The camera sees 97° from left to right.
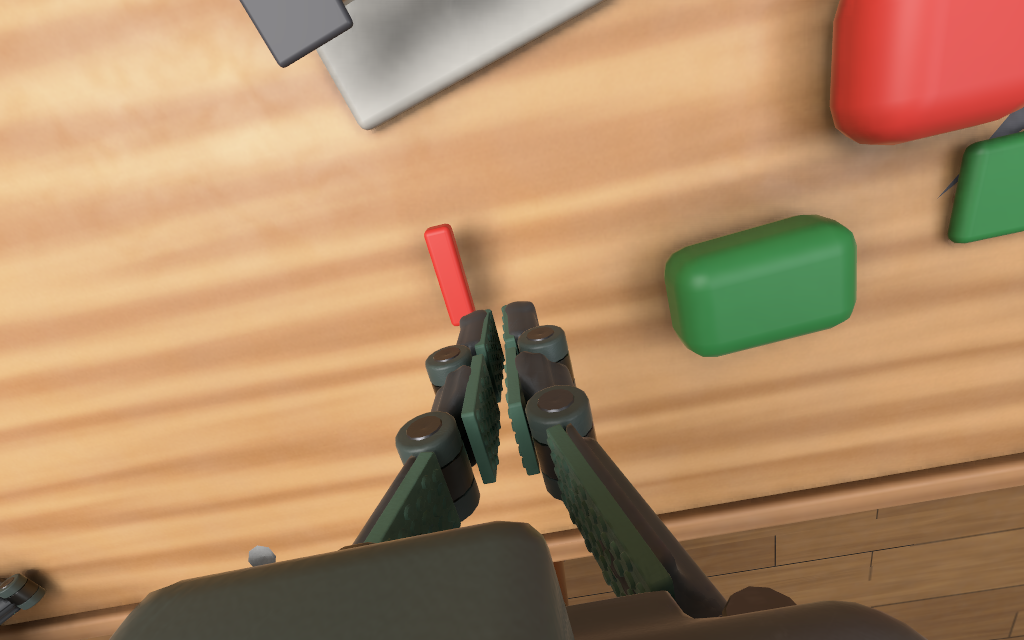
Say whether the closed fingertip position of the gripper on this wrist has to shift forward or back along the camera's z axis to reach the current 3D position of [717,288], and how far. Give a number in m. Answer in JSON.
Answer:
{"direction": "forward", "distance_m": 0.052}

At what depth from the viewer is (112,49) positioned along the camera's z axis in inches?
8.71

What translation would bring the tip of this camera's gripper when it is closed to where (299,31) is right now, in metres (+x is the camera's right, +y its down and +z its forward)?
(-0.076, -0.121, -0.002)

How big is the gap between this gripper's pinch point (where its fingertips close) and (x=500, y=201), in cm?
11.1

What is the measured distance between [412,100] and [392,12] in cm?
3.7

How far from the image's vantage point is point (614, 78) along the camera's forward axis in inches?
8.93

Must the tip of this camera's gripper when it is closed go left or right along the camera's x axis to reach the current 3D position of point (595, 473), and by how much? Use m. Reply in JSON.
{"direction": "right", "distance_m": 0.020}

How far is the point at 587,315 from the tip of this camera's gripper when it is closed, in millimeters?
119

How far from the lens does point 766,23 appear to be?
0.217m

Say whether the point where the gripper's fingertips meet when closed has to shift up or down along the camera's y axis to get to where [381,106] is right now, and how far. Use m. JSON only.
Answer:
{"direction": "up", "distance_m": 0.117}

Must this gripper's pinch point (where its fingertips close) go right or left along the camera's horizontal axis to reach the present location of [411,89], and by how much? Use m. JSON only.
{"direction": "left", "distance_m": 0.045}

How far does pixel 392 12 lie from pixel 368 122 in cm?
4.9

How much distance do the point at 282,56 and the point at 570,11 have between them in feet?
0.414

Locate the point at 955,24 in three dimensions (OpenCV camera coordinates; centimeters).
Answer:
(17.1, -11.4, 17.5)

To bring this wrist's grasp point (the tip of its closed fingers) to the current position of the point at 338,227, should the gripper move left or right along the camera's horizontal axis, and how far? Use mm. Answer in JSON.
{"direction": "left", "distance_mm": 95}

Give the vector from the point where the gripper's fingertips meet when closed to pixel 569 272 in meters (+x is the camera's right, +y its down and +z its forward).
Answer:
(0.037, -0.041, 0.096)

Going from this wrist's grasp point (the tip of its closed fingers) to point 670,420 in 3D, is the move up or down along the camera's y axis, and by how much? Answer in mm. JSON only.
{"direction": "down", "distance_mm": 56}

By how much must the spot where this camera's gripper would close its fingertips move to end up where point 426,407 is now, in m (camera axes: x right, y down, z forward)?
(-0.054, 0.046, 0.134)

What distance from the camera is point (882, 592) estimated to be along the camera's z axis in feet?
4.920

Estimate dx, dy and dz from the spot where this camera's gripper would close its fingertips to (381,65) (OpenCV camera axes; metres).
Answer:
(-0.059, -0.134, 0.044)
